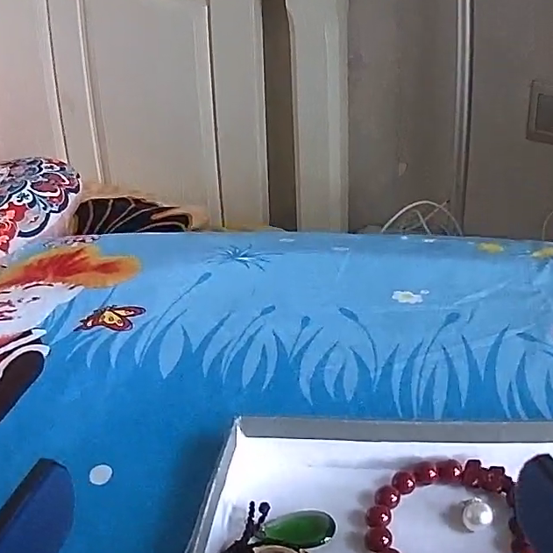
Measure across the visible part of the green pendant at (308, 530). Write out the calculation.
True size ≈ 3.2 cm
Endpoints: (262, 530), (336, 530)
Size in pixels = 336 − 262 = 74 px
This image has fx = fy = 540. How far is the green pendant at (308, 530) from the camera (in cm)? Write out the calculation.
Distance = focal length × true size ÷ size in pixels = 540 × 3.2 ÷ 74 = 23.4 cm
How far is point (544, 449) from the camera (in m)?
0.24
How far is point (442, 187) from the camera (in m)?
0.78
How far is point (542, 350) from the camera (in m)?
0.33
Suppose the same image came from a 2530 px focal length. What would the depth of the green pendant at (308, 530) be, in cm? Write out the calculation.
Distance = focal length × true size ÷ size in pixels = 2530 × 3.2 ÷ 74 = 109.4 cm
